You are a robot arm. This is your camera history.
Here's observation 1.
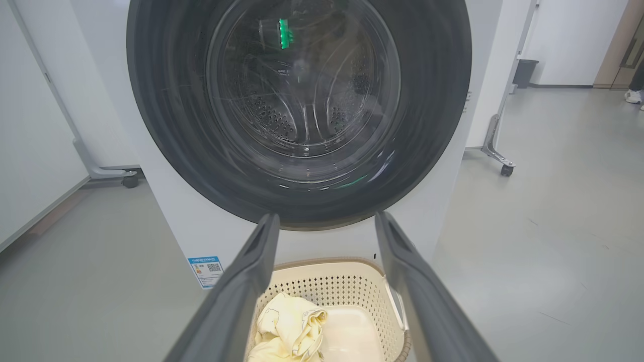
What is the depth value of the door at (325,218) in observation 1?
Somewhere near 0.475m.
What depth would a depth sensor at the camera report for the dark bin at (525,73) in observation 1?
Its depth is about 2.645m.
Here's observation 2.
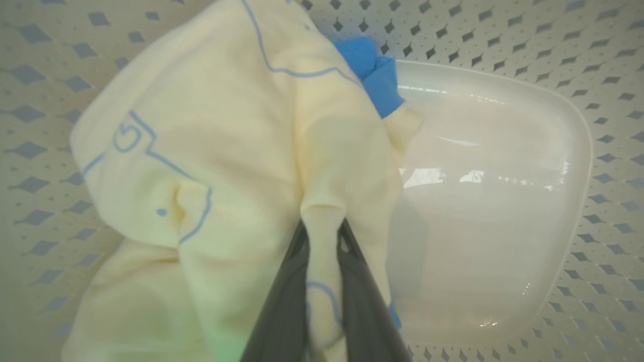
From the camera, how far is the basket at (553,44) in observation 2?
Depth: 0.119m.
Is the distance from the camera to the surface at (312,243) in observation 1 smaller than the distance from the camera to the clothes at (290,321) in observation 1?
no
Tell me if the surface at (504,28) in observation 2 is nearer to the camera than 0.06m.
no
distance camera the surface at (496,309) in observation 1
Its depth is about 0.576m.
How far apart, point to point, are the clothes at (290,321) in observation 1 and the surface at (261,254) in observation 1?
About 0.426m apart.
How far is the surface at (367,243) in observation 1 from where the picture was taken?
0.579m from the camera.
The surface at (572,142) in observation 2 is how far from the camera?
0.141m, roughly.
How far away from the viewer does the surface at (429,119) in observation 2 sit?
About 0.147m.
